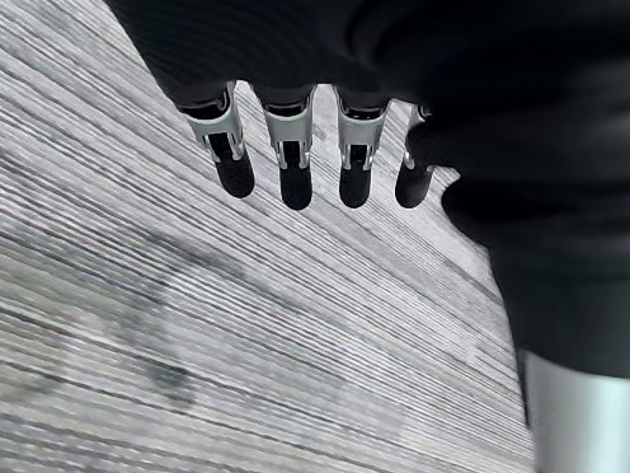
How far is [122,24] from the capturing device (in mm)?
81

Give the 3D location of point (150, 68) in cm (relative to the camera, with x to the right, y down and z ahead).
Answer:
(-3.6, -3.7, 9.4)

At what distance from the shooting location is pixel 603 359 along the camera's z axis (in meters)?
0.06

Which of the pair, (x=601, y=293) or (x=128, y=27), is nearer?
(x=601, y=293)

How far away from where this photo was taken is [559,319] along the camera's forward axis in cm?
6.0

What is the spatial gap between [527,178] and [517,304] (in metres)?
0.02

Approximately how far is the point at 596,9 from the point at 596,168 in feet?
0.06

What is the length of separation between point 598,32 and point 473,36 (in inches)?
0.51

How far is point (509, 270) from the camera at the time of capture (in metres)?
0.06

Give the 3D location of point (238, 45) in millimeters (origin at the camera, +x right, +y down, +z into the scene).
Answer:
(-14, -35, 79)

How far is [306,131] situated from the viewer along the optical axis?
165 millimetres

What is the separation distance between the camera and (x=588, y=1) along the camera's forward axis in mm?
42

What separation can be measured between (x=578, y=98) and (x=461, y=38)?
0.01 meters

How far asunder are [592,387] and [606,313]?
0.01 metres

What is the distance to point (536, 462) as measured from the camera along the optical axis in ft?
0.24

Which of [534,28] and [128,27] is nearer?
[534,28]

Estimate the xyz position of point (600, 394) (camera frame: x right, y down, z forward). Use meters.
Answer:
(0.045, 0.025, 0.060)

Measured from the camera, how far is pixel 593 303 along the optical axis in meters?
0.06

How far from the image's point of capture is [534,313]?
0.06m
